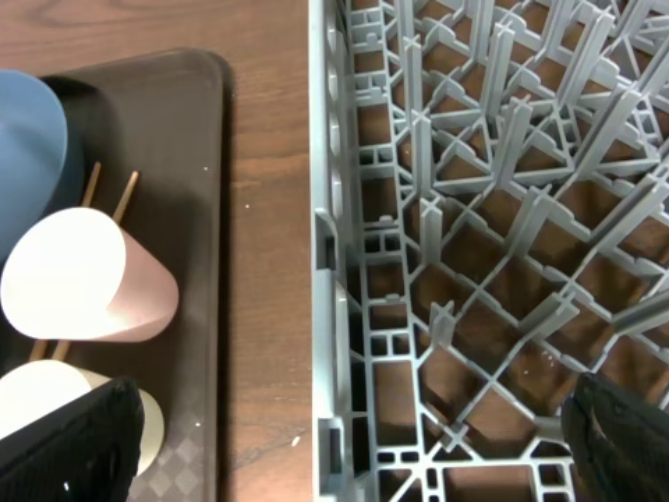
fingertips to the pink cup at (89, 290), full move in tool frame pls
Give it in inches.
5.6 to the left / 2.0 down / 5.6 forward
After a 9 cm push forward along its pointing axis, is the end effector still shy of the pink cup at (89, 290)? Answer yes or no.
Yes
